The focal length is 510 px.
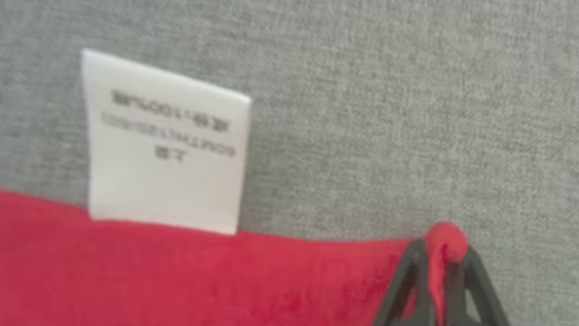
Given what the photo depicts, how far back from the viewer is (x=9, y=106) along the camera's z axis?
4.80 inches

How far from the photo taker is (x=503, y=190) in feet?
0.349

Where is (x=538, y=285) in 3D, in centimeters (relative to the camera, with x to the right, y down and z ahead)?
(5.3, 2.6, 9.9)

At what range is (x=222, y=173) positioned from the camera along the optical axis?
9.8cm

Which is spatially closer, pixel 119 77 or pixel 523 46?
pixel 119 77

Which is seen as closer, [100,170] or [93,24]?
[100,170]

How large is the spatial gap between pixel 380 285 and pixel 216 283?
3.2cm

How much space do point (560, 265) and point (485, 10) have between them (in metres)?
0.065

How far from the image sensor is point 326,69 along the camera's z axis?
4.70 inches

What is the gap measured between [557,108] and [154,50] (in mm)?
93

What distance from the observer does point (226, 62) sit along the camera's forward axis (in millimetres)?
122

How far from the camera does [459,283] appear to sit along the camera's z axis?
8.5 cm

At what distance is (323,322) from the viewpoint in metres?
0.098

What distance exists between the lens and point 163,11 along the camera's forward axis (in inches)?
5.01

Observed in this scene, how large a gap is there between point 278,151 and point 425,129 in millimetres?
33

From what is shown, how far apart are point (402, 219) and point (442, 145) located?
0.020m

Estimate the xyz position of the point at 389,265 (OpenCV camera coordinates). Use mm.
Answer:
(20, 21, 101)

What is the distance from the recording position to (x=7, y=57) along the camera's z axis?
12.6cm

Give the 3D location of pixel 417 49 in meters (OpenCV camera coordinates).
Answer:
(0.030, -0.027, 0.120)

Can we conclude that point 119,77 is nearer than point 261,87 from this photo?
Yes

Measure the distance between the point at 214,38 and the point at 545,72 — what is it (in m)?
0.078
